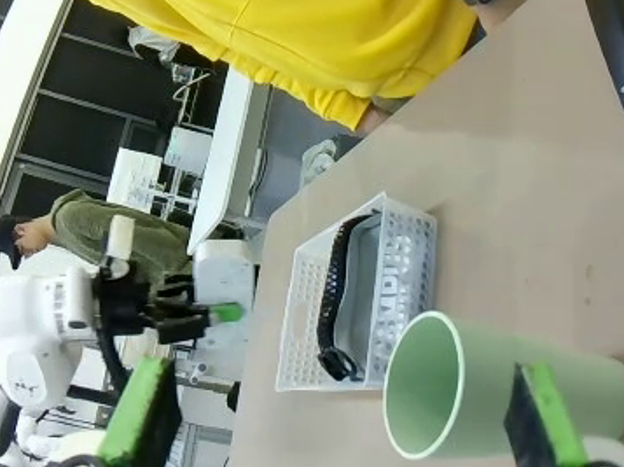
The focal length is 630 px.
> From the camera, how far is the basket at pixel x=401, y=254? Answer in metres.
About 0.67m
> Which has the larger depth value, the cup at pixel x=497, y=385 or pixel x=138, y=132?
Pixel x=138, y=132
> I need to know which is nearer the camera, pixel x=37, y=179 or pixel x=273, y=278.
Pixel x=273, y=278
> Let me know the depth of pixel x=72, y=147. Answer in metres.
About 5.66m
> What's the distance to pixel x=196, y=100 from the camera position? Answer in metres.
About 6.08m
